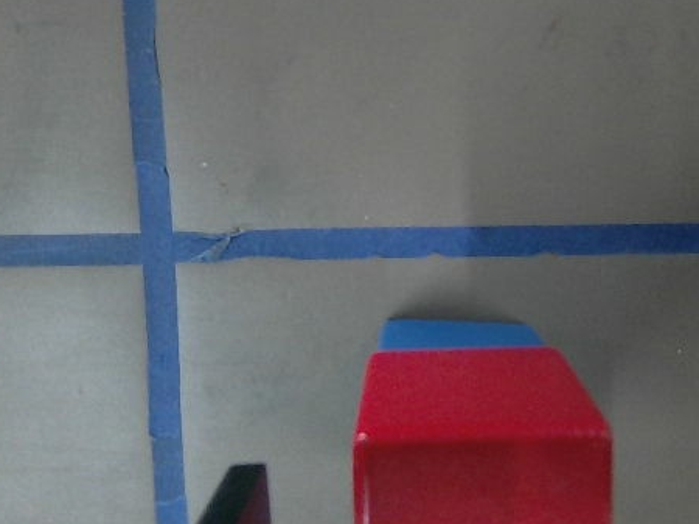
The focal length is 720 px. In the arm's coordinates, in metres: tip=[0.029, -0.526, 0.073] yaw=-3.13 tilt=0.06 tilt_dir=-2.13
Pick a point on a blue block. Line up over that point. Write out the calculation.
Blue block: pixel (460, 336)
Where the gripper would land: (483, 474)
Gap right in the picture ≈ -0.001 m
Gap up in the picture ≈ 0.018 m
Picture right, in the arm's axes = (cos(yaw), sin(yaw)) = (cos(-3.13), sin(-3.13)) = (-1.000, -0.012)
Picture up, in the arm's axes = (-sin(yaw), cos(yaw)) = (0.012, -1.000)
Move = gap right × picture right + gap up × picture up = -0.001 × (-1.000, -0.012) + 0.018 × (0.012, -1.000) = (0.001, -0.018) m
Goal = tip + move = (0.029, -0.526) + (0.001, -0.018) = (0.030, -0.544) m
Distance to move = √(0.001² + (-0.018)²) = 0.018 m
Already lined up (within 0.02 m)? 0.018 < 0.02, so yes
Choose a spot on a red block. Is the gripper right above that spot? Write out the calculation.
Red block: pixel (483, 479)
Where the gripper would land: (483, 474)
Gap right in the picture ≈ -0.001 m
Gap up in the picture ≈ 0.007 m
Picture right, in the arm's axes = (cos(yaw), sin(yaw)) = (cos(-3.13), sin(-3.13)) = (-1.000, -0.012)
Picture up, in the arm's axes = (-sin(yaw), cos(yaw)) = (0.012, -1.000)
Move = gap right × picture right + gap up × picture up = -0.001 × (-1.000, -0.012) + 0.007 × (0.012, -1.000) = (0.001, -0.007) m
Goal = tip + move = (0.029, -0.526) + (0.001, -0.007) = (0.030, -0.533) m
Distance to move = √(0.001² + (-0.007)²) = 0.007 m
Lined up (within 0.02 m)? 0.007 < 0.02, so yes
